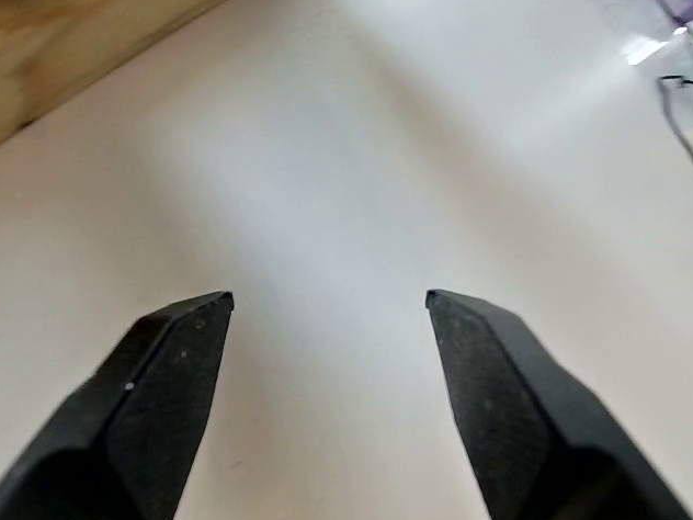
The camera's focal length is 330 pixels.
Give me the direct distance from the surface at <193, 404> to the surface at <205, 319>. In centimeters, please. 2.0 cm
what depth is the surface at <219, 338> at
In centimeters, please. 8.8 cm
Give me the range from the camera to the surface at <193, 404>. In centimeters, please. 7.3 cm
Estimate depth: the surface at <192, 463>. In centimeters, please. 7.2 cm
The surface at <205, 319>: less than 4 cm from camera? no
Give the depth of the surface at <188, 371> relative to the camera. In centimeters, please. 7.1 cm
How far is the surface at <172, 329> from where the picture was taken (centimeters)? 6.6 cm
